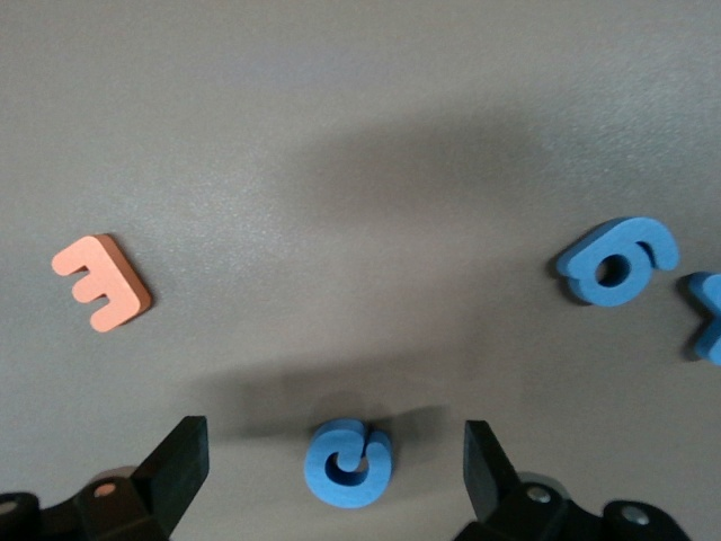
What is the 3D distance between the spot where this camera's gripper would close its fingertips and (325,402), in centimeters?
1.6

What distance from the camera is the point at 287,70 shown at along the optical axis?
0.142m

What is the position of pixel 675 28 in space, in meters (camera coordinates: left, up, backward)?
(-0.097, 0.077, -0.136)

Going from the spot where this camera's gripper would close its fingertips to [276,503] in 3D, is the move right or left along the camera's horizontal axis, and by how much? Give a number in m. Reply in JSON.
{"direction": "left", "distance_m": 0.024}

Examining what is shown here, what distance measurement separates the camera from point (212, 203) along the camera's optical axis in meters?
0.150

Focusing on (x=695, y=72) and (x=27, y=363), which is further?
(x=27, y=363)

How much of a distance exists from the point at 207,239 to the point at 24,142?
71 mm

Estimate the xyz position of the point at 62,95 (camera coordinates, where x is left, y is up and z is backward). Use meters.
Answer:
(0.102, 0.061, -0.146)

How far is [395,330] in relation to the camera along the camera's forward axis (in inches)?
6.13

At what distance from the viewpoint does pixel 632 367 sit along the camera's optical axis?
15.5 cm

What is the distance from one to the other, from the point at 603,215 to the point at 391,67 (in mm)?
86

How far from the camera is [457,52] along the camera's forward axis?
13.9 cm

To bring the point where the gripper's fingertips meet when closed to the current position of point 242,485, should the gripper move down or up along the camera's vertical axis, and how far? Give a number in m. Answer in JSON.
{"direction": "down", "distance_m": 0.019}

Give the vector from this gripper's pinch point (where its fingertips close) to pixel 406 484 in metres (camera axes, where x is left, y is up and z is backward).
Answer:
(-0.026, -0.017, -0.002)

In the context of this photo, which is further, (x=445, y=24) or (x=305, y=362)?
(x=305, y=362)

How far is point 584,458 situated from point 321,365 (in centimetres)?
10.4

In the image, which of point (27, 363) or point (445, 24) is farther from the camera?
point (27, 363)

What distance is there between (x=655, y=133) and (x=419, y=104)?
0.077 m

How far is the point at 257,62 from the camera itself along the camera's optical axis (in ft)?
0.465

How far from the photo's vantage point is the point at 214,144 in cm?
14.7

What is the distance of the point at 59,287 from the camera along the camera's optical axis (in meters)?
0.157

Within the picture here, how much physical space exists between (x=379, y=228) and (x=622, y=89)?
3.54 inches

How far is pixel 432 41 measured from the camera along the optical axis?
0.455 feet

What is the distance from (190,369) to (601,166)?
160 mm

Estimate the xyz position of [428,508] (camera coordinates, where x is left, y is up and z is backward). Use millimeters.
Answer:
(-25, -90, -167)
